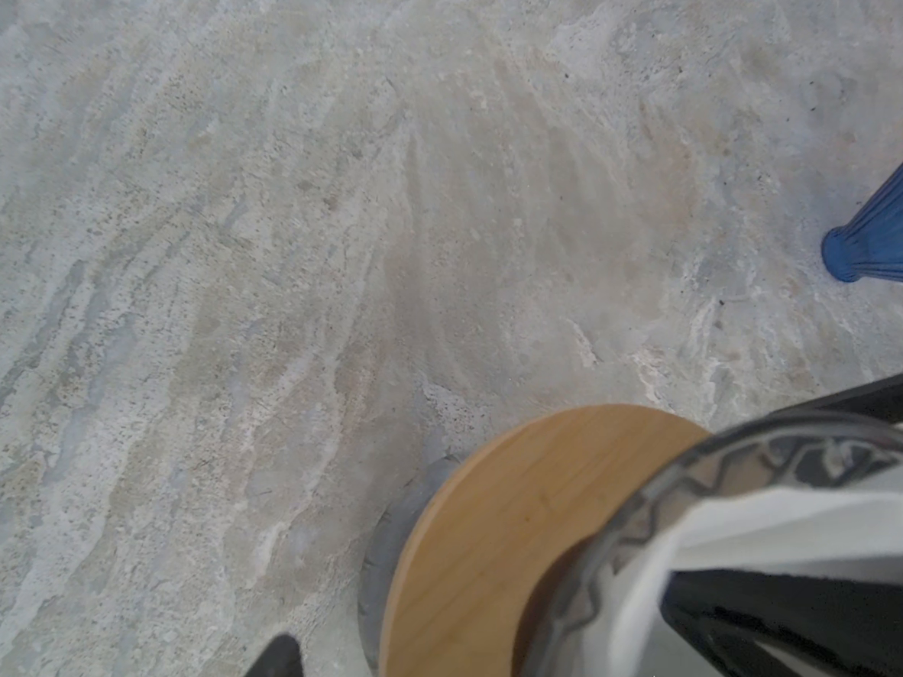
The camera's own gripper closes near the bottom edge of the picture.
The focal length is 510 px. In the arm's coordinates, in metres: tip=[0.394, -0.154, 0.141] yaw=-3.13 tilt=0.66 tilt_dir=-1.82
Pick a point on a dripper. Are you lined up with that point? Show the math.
Dripper: pixel (469, 572)
Spot straight below the gripper: (412, 626)
Offset right in the picture ≈ 0.013 m
Offset up in the picture ≈ 0.010 m
Picture right, in the arm's axes = (cos(yaw), sin(yaw)) = (cos(-3.13), sin(-3.13)) = (-1.000, -0.012)
Picture up, in the arm's axes = (-sin(yaw), cos(yaw)) = (0.012, -1.000)
Move = offset right * picture right + offset up * picture up = 0.013 * (-1.000, -0.012) + 0.010 * (0.012, -1.000) = (-0.013, -0.010) m
Goal = tip + move = (0.394, -0.154) + (-0.013, -0.010) = (0.381, -0.164) m
Length of the move = sqrt((-0.013)^2 + (-0.010)^2) = 0.016 m
Lined up (within 0.02 m)? 0.016 < 0.02, so yes
